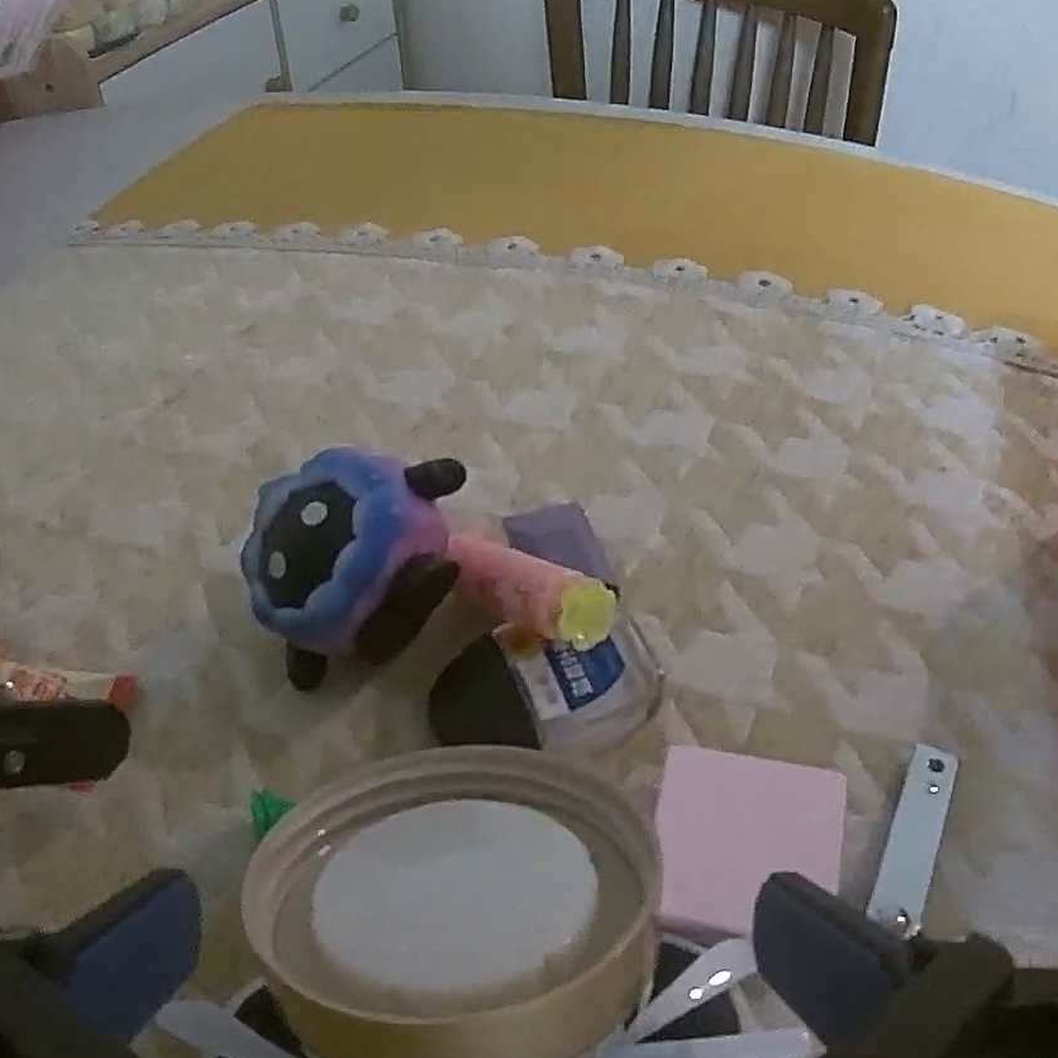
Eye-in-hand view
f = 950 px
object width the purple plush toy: 5 centimetres.
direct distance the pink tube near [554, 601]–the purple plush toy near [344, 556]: 5 centimetres.
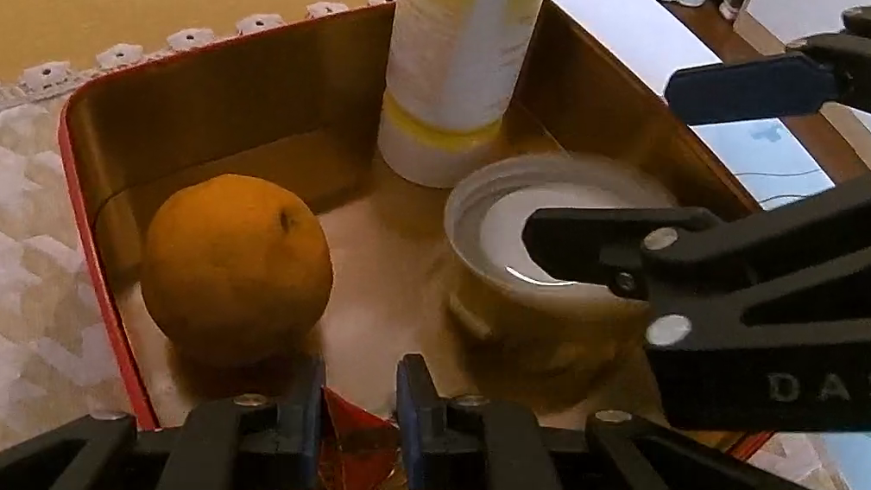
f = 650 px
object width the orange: 5 centimetres.
